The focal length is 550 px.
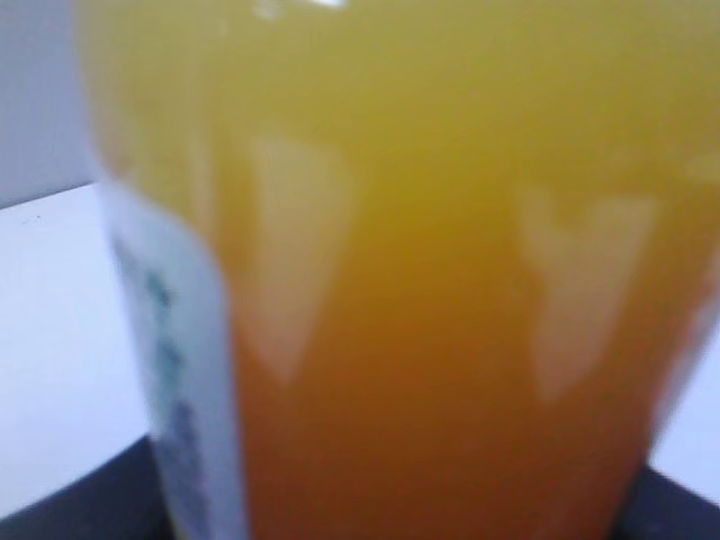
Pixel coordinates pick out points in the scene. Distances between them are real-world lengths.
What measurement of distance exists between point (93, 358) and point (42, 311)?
0.036 m

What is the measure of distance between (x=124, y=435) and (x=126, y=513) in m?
0.102

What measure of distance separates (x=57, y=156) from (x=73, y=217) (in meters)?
0.047

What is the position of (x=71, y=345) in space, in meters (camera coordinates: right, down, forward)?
(-0.098, 0.031, 0.187)

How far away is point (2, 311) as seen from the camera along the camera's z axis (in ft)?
0.654

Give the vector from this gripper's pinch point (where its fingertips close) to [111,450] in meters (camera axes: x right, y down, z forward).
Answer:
(-0.071, 0.022, 0.033)

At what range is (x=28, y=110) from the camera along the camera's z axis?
0.265m

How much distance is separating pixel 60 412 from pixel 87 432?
0.012 metres

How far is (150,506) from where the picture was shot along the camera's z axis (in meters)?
0.067

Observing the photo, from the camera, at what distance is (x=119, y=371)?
17.7 cm

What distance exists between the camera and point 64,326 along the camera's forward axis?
0.194 metres

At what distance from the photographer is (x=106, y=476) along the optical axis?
0.248 ft

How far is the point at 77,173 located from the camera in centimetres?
29.1

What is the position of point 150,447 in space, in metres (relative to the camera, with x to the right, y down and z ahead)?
(-0.033, 0.030, 0.086)

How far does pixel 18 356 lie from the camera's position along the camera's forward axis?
0.181 meters

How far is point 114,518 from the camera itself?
6.4cm

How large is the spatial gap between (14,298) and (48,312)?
0.66 inches

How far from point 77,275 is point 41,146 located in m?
0.095

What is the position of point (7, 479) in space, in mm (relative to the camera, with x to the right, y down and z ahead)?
(-92, 58, 144)
